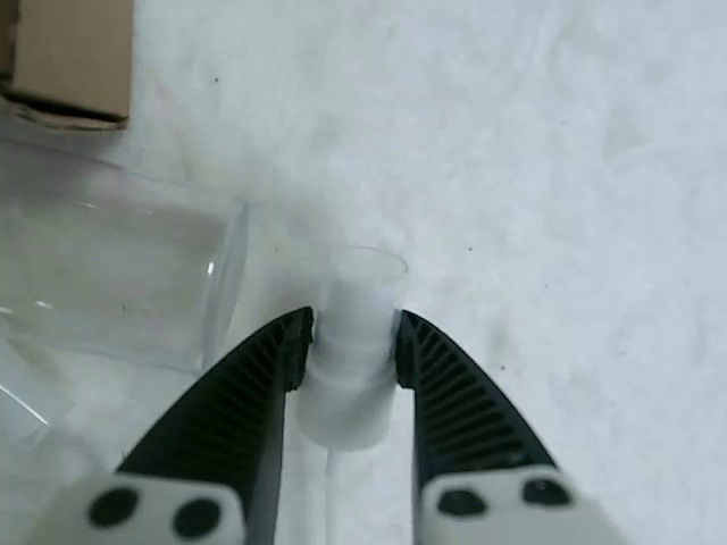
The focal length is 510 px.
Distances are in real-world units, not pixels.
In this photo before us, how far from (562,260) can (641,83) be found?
0.171 feet

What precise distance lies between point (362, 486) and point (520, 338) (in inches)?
2.53

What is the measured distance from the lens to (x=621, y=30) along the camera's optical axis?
13.7 cm

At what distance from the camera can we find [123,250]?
13.7 centimetres

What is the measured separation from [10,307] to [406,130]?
0.381ft

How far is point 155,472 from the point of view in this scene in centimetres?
8.2

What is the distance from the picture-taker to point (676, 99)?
14.2cm

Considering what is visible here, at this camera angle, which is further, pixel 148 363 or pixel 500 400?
pixel 148 363

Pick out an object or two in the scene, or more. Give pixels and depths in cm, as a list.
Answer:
- counter (545, 172): 14.2 cm

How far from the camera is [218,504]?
2.97 inches

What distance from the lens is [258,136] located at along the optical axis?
0.446 ft

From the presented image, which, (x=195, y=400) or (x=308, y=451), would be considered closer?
(x=195, y=400)

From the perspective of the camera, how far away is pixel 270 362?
112 mm

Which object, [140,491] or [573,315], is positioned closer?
[140,491]

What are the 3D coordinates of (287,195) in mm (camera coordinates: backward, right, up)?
(-138, -24, 21)

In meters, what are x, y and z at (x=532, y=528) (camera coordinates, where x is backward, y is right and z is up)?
(-0.074, 0.022, -0.037)

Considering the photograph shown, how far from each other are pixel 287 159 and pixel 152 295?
0.052m

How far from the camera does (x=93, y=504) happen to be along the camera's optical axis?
0.074 meters
